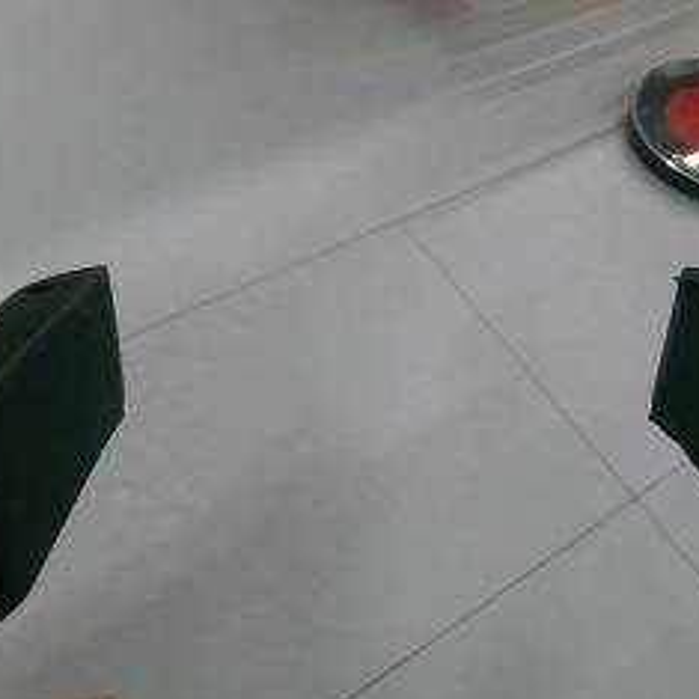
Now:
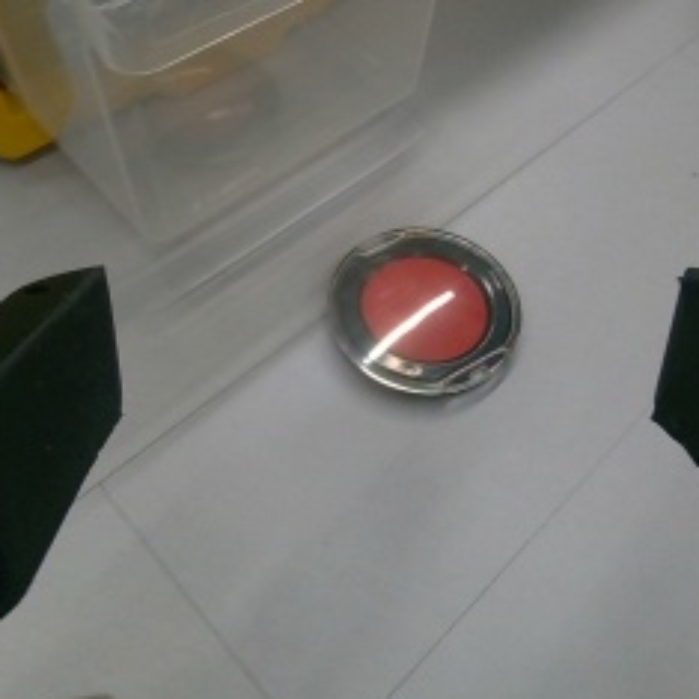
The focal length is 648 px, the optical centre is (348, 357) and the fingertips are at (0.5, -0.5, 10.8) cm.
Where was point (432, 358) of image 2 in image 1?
out of view
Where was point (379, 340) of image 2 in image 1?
[683, 147]
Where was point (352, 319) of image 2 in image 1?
[656, 125]
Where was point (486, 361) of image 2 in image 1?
out of view
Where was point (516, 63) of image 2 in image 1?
out of view
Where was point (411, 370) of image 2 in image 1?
out of view
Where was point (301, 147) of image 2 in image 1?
out of view
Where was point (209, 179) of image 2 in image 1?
out of view
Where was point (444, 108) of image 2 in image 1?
out of view
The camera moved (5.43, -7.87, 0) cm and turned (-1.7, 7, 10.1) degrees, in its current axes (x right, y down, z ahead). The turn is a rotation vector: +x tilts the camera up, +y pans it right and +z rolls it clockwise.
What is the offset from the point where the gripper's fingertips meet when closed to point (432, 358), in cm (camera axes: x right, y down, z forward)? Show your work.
Same point in image 1: out of view, so can't triangulate
Estimated depth: about 19.9 cm
Right of the camera = (x - centre x) * depth / focal length = (432 - 348) * 19.9 / 648 = 2.6 cm
Down from the camera = (y - centre y) * depth / focal length = (358 - 357) * 19.9 / 648 = 0.0 cm
From the fingertips = (right, down, depth) - fingertips = (2.6, 0.0, 19.9) - (0.5, -0.5, 10.8) = (2.1, 0.5, 9.1) cm
Would closing now pinch that exact spot? no
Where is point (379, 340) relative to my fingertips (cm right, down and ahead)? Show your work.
Same point in image 1: (683, 147)
Lens distortion: small
With the camera's turn undone = (683, 147) rotated by (1.7, -7, -10.1) degrees = (551, 90)
Parallax in y = 90 - 340 = -250 px
Pixels from centre = 90 - 357 = -267 px
Depth = (focal length * move down - pixels from centre * move ahead) / parallax = (648 * (-7.87) - (-267) * 0) / (-250) = (-5099.76 - 0) / (-250) = -5099.76 / (-250) = 20.4 cm
Right of the camera = (x - centre x) * depth / focal length = (379 - 348) * 20.4 / 648 = 1.0 cm
Down from the camera = (y - centre y) * depth / focal length = (340 - 357) * 20.4 / 648 = -0.5 cm
From the fingertips = (right, down, depth) - fingertips = (1.0, -0.5, 20.4) - (0.5, -0.5, 10.8) = (0.5, 0.0, 9.6) cm
Would closing now pinch that exact spot? no
